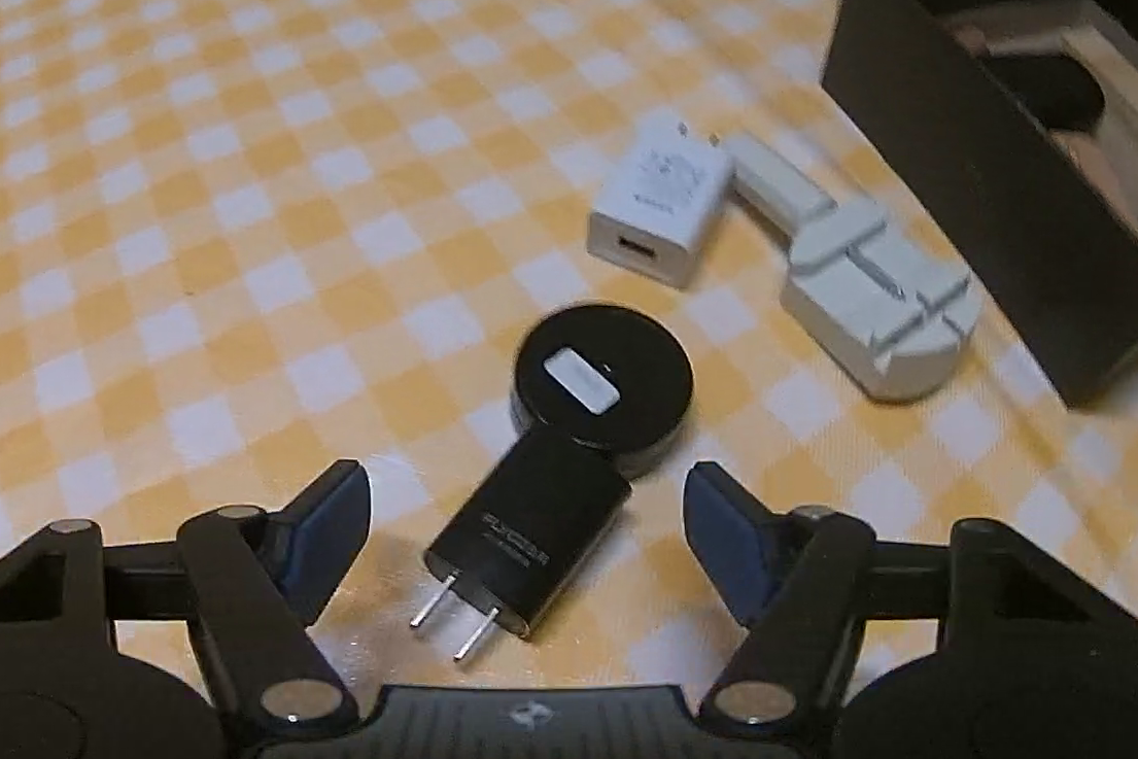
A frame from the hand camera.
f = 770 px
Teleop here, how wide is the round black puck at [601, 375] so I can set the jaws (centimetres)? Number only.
4.5

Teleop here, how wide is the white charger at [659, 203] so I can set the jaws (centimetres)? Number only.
3.4

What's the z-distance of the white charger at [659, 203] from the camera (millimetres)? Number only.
231

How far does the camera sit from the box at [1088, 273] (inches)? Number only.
7.8

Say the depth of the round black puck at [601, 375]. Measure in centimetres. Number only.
19.4

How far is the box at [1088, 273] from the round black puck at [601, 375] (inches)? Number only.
6.4

